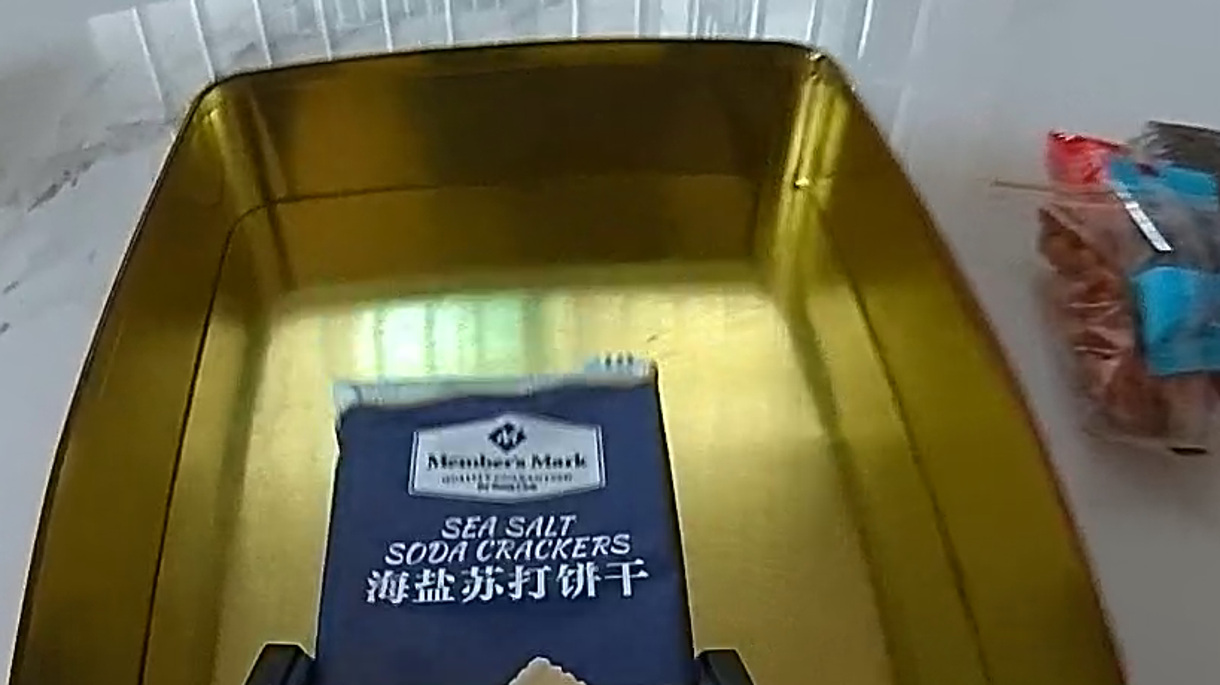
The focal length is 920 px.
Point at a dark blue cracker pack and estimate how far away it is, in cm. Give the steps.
Pixel: (504, 526)
Edge pixels: (326, 554), (676, 525)
Apparent span = √((676 - 326)² + (554 - 525)²) = 351 px
Actual span ≈ 4.8 cm
Distance from the camera = focal length · actual span / apparent span = 920 · 4.8 / 351 = 12.6 cm
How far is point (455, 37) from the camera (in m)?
0.34
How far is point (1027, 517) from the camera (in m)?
0.15
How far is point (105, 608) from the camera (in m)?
0.16
